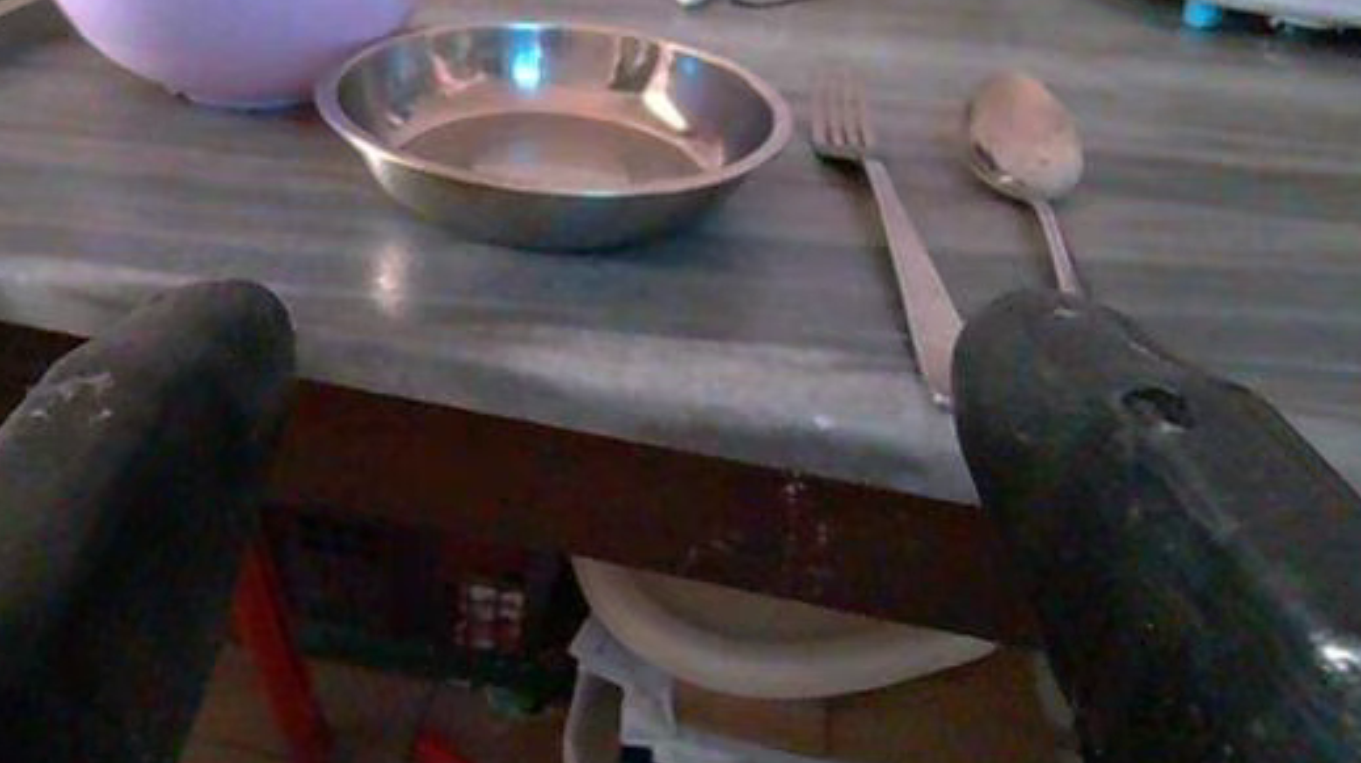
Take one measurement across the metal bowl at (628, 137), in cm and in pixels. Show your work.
True size ≈ 12.7 cm
Endpoints: (344, 137), (788, 137)
Size in pixels = 788 − 344 = 444 px
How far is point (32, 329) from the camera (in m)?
0.279
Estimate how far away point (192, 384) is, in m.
0.079
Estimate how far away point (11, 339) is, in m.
0.283
